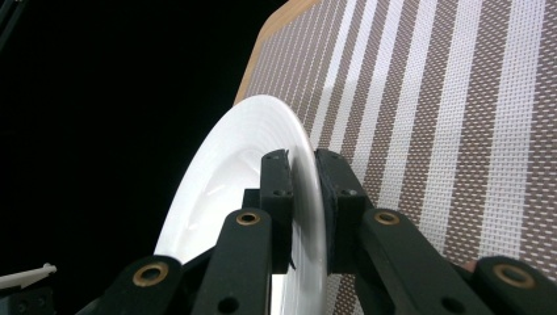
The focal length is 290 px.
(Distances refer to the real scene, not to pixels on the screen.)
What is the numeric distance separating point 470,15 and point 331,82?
91 mm

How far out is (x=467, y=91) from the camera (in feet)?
0.40

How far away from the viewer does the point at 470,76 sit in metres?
0.12

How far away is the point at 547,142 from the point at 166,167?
3.235ft

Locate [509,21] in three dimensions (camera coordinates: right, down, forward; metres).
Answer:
(0.097, -0.057, 0.119)

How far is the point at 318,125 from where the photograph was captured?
0.660ft

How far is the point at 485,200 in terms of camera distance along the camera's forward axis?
0.10m

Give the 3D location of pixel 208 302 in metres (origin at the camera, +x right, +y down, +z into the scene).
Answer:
(-0.011, 0.024, 0.047)

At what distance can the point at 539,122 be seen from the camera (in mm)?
98

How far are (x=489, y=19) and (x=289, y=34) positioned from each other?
202 millimetres

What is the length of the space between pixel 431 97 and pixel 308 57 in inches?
5.34

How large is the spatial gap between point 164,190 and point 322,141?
88.6 centimetres

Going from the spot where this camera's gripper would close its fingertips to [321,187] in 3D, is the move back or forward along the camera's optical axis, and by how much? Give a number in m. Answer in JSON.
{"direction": "back", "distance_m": 0.023}

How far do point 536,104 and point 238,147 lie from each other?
0.16 meters

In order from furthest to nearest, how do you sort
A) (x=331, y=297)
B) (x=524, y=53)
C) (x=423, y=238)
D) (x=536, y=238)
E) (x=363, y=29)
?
(x=363, y=29), (x=331, y=297), (x=524, y=53), (x=536, y=238), (x=423, y=238)

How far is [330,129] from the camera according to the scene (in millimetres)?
189

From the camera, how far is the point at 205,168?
231 mm

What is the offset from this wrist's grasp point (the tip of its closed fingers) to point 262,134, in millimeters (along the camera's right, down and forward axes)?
(-18, -20, 59)

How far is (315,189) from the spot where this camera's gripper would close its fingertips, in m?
0.02

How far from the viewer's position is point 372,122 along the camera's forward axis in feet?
0.53

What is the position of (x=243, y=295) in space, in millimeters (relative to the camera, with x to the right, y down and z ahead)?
(-6, 23, 48)

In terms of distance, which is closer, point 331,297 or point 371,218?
point 371,218

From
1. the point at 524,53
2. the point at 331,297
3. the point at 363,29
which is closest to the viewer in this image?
the point at 524,53

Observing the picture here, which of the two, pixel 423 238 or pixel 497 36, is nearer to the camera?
pixel 423 238

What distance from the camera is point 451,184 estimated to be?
0.376 ft

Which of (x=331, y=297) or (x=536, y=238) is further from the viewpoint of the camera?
(x=331, y=297)

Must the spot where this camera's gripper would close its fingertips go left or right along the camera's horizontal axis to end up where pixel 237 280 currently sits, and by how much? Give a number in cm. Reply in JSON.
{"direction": "left", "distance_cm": 1.6}
